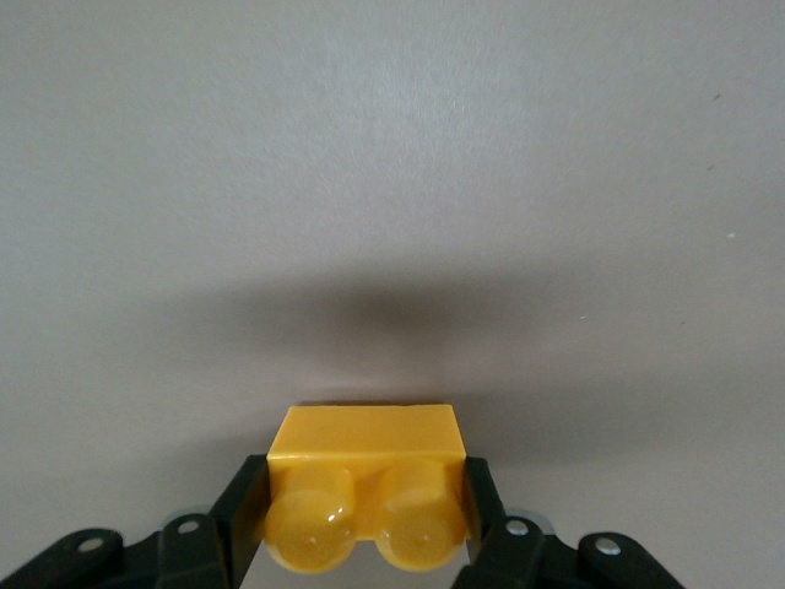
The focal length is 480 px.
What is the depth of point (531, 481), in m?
0.20
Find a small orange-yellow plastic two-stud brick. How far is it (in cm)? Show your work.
Position in the image: (358, 471)
Endpoints: (364, 406), (364, 539)
Size in pixels = 539 − 406 = 133 px
Actual size ≈ 4.5 cm
Depth = focal length × actual size / size in pixels = 480 × 4.5 / 133 = 16.2 cm
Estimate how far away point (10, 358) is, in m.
0.18
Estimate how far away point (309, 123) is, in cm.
17.1
